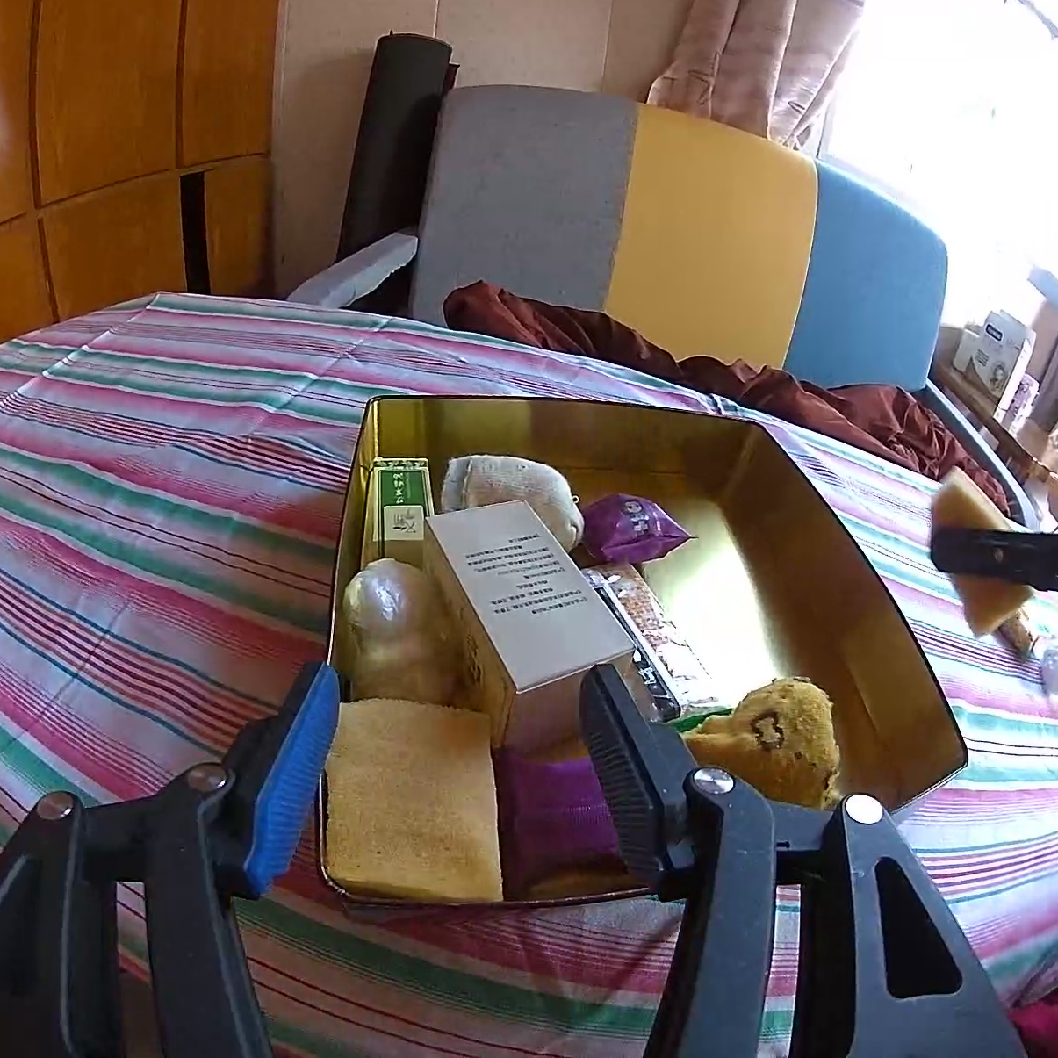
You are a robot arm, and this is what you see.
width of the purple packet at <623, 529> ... 3.6 centimetres
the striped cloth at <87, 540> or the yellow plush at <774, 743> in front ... The yellow plush
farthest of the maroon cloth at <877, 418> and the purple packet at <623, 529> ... The maroon cloth
